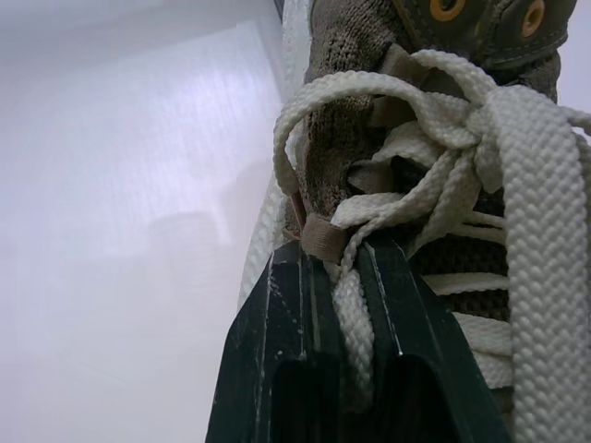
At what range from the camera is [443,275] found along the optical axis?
3.14 inches

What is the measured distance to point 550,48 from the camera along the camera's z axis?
8.7 cm

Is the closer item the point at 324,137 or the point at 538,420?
the point at 538,420

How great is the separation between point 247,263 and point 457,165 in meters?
0.06

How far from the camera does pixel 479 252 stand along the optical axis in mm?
81

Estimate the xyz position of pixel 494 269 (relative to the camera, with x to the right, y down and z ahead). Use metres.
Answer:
(0.043, 0.011, 0.080)

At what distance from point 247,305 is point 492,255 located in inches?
2.15

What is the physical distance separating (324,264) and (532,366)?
0.130ft

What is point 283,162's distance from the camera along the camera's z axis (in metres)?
0.08

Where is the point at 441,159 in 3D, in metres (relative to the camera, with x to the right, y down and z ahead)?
(0.028, -0.012, 0.073)

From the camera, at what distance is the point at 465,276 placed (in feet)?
0.26

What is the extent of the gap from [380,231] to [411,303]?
0.02 m

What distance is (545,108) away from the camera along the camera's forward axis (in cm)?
6.2

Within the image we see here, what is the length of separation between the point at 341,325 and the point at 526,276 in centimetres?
3.2

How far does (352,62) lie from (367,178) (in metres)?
0.03

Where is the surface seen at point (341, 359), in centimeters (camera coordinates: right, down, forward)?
(0.7, 2.3, 6.0)

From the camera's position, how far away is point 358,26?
0.08m

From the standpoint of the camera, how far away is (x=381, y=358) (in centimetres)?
6.0

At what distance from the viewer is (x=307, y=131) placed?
3.15 inches
